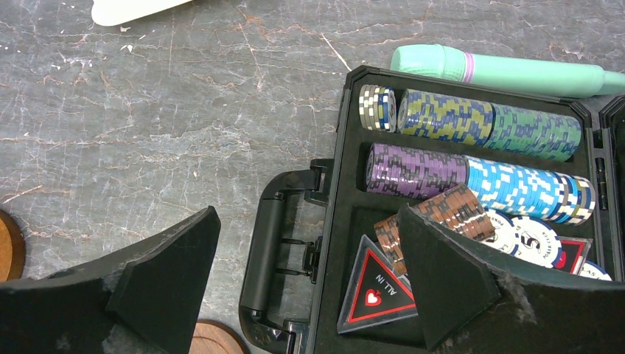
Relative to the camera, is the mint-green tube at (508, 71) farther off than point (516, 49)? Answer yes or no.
no
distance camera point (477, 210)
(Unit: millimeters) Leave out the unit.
198
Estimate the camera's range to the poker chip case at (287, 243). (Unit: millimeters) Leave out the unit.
275
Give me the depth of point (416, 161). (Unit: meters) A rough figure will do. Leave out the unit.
0.23
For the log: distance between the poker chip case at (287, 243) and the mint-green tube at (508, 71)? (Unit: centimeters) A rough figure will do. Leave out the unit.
26
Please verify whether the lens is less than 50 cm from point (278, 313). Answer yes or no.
yes
